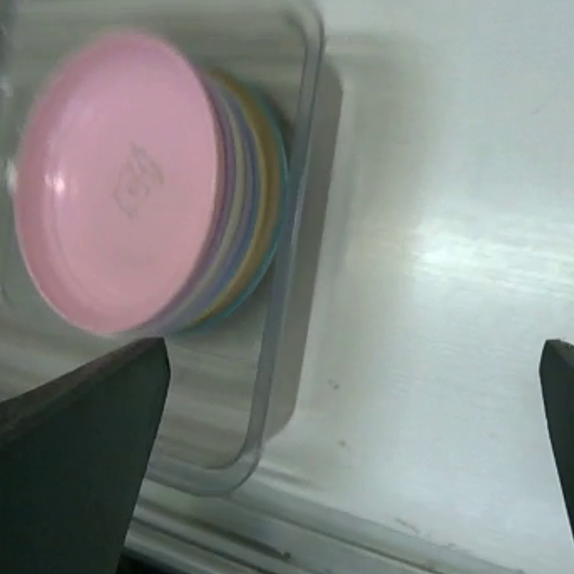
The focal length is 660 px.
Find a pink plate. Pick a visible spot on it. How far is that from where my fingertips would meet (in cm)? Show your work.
Where the fingertips would meet: at (350, 357), depth ≈ 14.9 cm
Pink plate: at (121, 156), depth ≈ 45.7 cm
Ahead = object depth - fingertip depth = 45.7 - 14.9 = 30.8 cm
Right of the fingertips ≈ -17.2 cm
Down from the fingertips ≈ -10.1 cm
Straight-line distance = √(ahead² + right² + down²) = √(30.8² + (-17.2)² + (-10.1)²) = 36.7 cm
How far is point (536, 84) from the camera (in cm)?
40.4
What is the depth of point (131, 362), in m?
0.13
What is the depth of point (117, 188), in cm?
45.9
